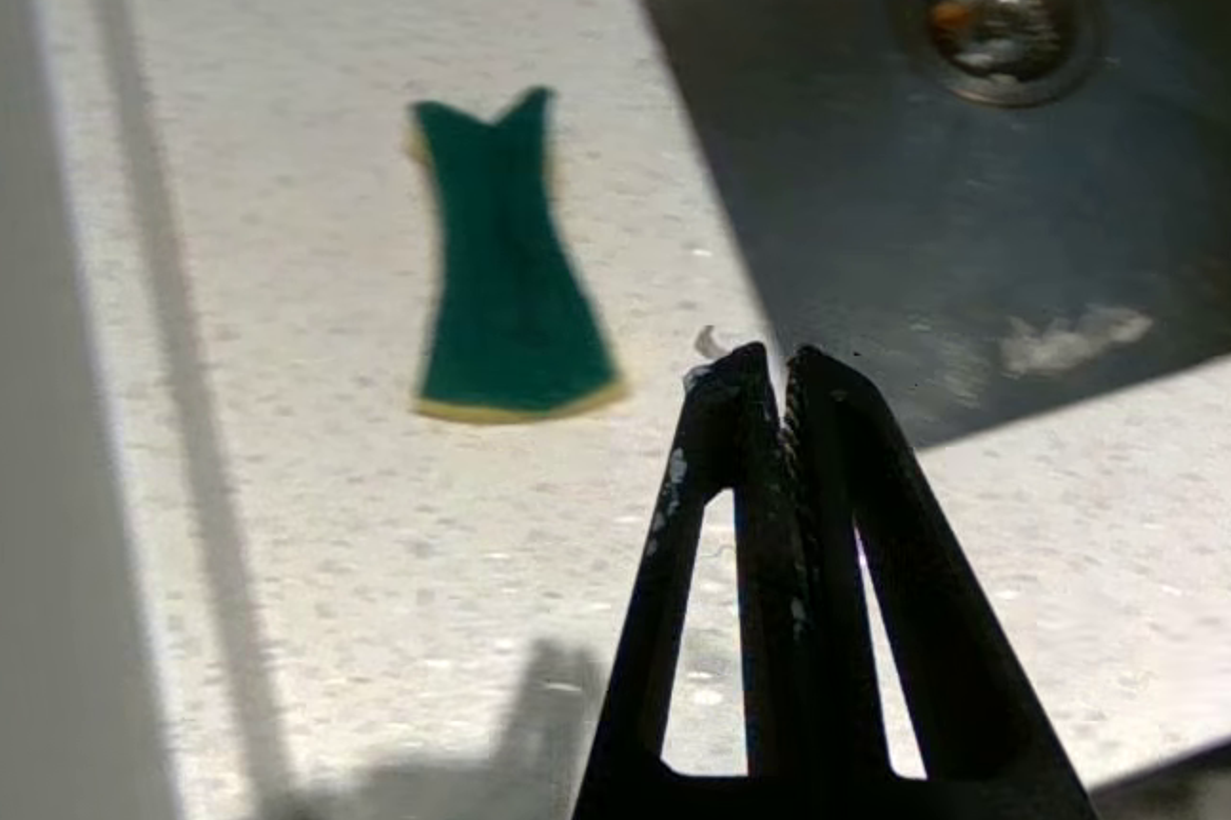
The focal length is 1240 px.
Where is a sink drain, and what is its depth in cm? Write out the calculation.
Position in the image: (997, 10)
Endpoints: (895, 18), (1100, 18)
Apparent span = 1100 - 895 = 205 px
True span ≈ 11.8 cm
Depth = focal length × true span / apparent span = 1240 × 11.8 / 205 = 71.4 cm
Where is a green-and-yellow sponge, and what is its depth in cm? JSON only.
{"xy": [524, 368], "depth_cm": 33.0}
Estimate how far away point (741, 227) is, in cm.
62.2
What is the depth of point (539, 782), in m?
0.309
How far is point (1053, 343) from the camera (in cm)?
60.6
